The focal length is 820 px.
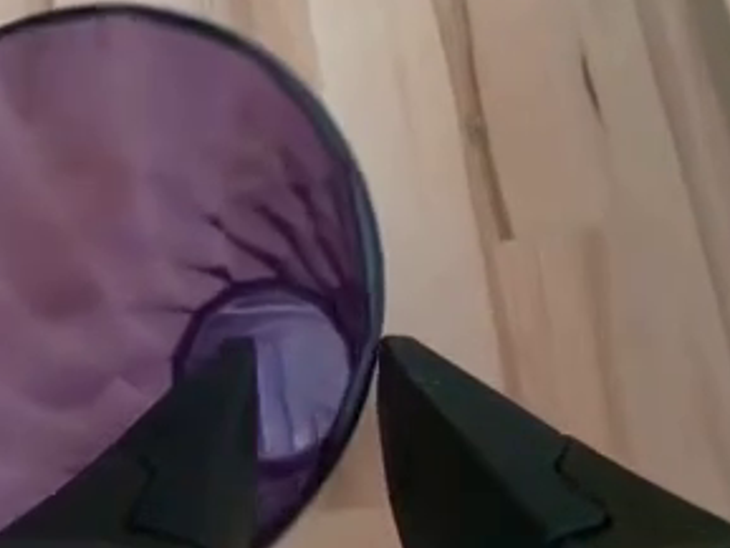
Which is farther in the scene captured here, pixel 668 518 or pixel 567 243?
pixel 567 243

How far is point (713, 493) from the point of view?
0.895 ft

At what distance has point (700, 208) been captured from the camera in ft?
0.947

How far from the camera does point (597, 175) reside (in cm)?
28.8

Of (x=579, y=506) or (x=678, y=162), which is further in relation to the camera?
(x=678, y=162)

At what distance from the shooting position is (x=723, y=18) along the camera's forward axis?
14.0 cm

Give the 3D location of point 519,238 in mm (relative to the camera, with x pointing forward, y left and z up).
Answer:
(282, -50, 12)

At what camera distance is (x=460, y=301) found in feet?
0.910

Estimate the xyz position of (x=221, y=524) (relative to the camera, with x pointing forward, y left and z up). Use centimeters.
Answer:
(7.0, 1.3, -2.1)

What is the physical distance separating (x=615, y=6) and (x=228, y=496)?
0.889ft

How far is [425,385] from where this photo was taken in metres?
0.089

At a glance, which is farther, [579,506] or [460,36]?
[460,36]

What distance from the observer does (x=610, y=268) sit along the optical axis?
0.283 metres

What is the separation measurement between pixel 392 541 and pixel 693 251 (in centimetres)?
13.7

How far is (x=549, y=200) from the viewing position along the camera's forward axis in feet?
0.936

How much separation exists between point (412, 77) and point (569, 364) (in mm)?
110

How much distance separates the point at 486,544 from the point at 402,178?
0.218 m

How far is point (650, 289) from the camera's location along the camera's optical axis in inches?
11.11

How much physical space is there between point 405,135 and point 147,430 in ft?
0.727

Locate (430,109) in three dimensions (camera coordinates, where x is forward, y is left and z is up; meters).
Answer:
(0.287, -0.022, 0.058)

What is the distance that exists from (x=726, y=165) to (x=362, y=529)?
0.562ft
